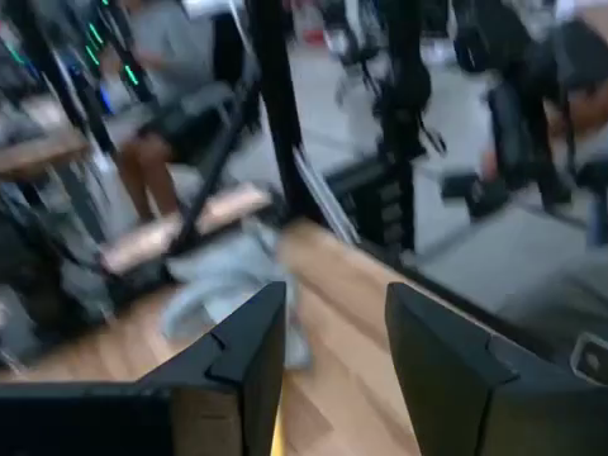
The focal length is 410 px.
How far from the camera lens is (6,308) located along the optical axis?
508 millimetres

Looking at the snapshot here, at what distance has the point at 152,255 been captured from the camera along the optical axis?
528 mm

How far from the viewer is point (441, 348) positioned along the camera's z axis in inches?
2.86

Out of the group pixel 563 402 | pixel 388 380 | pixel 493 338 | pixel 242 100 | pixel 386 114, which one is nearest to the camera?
pixel 563 402

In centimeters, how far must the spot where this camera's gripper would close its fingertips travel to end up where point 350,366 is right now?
30.1

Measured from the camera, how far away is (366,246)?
534mm

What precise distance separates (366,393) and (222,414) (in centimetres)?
34.4

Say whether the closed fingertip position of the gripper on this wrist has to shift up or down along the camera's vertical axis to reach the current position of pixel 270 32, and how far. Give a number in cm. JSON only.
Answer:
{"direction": "up", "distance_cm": 25.3}

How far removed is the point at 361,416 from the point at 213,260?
0.247 meters

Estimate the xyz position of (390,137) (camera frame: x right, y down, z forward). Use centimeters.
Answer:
(15.4, -16.0, 72.7)

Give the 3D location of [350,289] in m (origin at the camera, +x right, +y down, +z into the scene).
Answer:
(0.054, 0.071, 0.476)

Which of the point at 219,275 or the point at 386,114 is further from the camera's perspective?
the point at 386,114

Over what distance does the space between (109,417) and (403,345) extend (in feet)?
0.225

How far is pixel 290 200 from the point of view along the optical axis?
1.972ft

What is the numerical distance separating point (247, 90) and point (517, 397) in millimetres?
512

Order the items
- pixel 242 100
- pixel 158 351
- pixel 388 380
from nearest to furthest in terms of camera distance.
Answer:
pixel 388 380 < pixel 158 351 < pixel 242 100

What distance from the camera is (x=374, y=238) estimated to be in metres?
0.725

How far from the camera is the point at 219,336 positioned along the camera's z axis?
71mm

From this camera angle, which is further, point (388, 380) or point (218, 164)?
point (218, 164)

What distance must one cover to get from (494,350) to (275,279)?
0.431 m

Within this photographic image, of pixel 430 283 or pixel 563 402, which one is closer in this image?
pixel 563 402

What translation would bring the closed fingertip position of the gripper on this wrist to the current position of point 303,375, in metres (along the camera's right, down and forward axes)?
(-0.011, 0.120, 0.277)

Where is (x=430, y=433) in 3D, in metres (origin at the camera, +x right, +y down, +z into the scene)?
(0.024, 0.039, 0.078)

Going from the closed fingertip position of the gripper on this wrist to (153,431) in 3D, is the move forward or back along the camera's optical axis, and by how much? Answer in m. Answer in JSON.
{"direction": "back", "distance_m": 0.075}

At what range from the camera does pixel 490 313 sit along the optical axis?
0.415 meters

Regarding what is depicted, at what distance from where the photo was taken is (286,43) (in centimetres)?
50.8

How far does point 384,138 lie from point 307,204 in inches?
9.14
